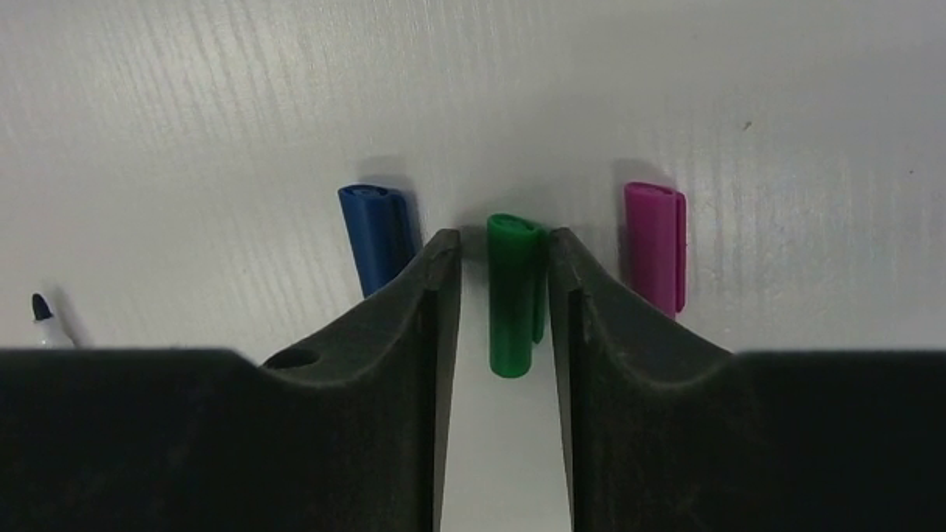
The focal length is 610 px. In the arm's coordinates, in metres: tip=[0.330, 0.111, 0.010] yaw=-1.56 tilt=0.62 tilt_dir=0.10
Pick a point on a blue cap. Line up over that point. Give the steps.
Blue cap: at (374, 235)
Where the gripper would land: (503, 242)
Offset right in the picture: about -0.029 m
Offset up in the picture: about 0.005 m
Picture right, in the arm's axes = (cos(yaw), sin(yaw)) = (cos(-1.56), sin(-1.56)) = (0.011, -1.000)
Picture up, in the arm's axes = (-sin(yaw), cos(yaw)) = (1.000, 0.011)
Move = offset right * picture right + offset up * picture up = -0.029 * (0.011, -1.000) + 0.005 * (1.000, 0.011) = (0.005, 0.029) m
New position = tip + move = (0.330, 0.111) + (0.005, 0.029) = (0.335, 0.140) m
Distance to move = sqrt(0.005^2 + 0.029^2) = 0.029 m
Lined up before moving (within 0.02 m)? 0.029 >= 0.02, so no
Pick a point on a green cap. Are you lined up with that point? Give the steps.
Green cap: at (511, 318)
Where the gripper would land: (503, 242)
Offset right in the picture: about 0.003 m
Offset up in the picture: about -0.016 m
Picture right, in the arm's axes = (cos(yaw), sin(yaw)) = (cos(-1.56), sin(-1.56)) = (0.011, -1.000)
Picture up, in the arm's axes = (-sin(yaw), cos(yaw)) = (1.000, 0.011)
Move = offset right * picture right + offset up * picture up = 0.003 * (0.011, -1.000) + (-0.016) * (1.000, 0.011) = (-0.016, -0.003) m
New position = tip + move = (0.330, 0.111) + (-0.016, -0.003) = (0.314, 0.108) m
Distance to move = sqrt((-0.016)^2 + (-0.003)^2) = 0.016 m
Lined up (within 0.02 m)? 0.016 < 0.02, so yes
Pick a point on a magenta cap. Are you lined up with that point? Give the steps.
Magenta cap: at (654, 243)
Where the gripper would land: (503, 242)
Offset right in the picture: about 0.035 m
Offset up in the picture: about 0.004 m
Picture right, in the arm's axes = (cos(yaw), sin(yaw)) = (cos(-1.56), sin(-1.56)) = (0.011, -1.000)
Picture up, in the arm's axes = (-sin(yaw), cos(yaw)) = (1.000, 0.011)
Move = offset right * picture right + offset up * picture up = 0.035 * (0.011, -1.000) + 0.004 * (1.000, 0.011) = (0.004, -0.035) m
New position = tip + move = (0.330, 0.111) + (0.004, -0.035) = (0.334, 0.076) m
Distance to move = sqrt(0.004^2 + (-0.035)^2) = 0.035 m
Lined up (within 0.02 m)? 0.035 >= 0.02, so no
